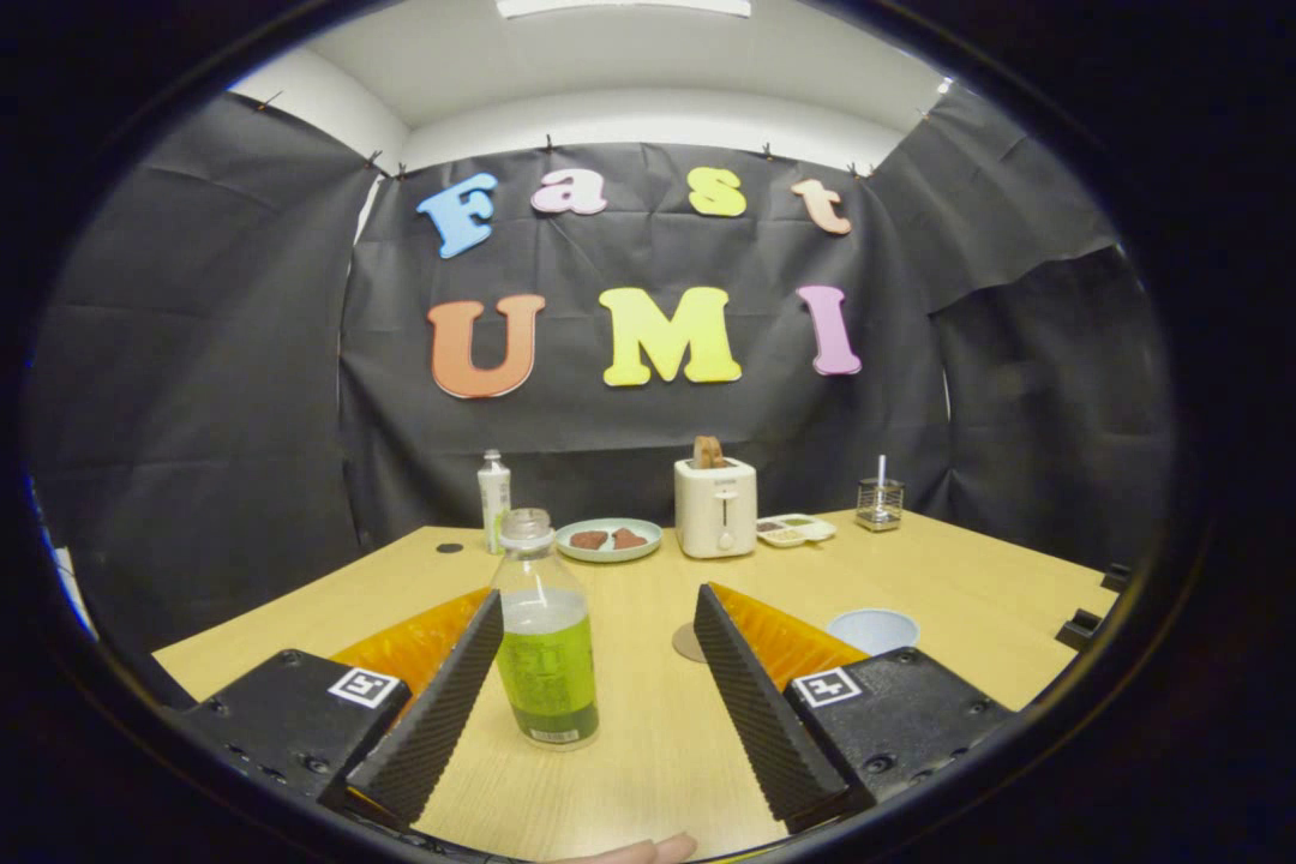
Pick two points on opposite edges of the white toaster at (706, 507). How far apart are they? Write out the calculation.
Actual size ~ 13.8 cm
Edges: (675, 508), (756, 506)
Size in the image = sqrt((756 - 675)**2 + (508 - 506)**2) = 81 px
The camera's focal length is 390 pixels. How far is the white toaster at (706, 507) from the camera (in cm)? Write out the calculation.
Depth = focal length * actual size / size in the image = 390 * 13.8 / 81 = 66.4 cm
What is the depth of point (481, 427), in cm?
94.9
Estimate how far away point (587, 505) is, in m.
0.95
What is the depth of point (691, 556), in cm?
62.1
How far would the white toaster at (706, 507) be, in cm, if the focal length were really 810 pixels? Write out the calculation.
Depth = focal length * actual size / size in the image = 810 * 13.8 / 81 = 138.0 cm
